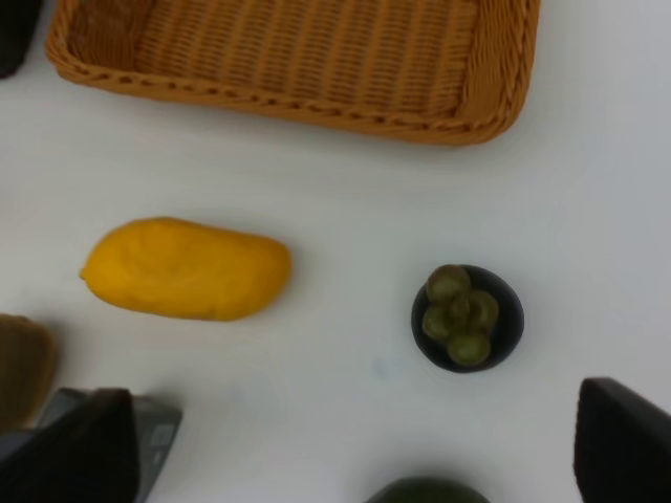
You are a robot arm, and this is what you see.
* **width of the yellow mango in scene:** 2.3 in
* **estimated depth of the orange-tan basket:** 18.1 in
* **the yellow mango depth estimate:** 14.8 in
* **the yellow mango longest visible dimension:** 4.6 in
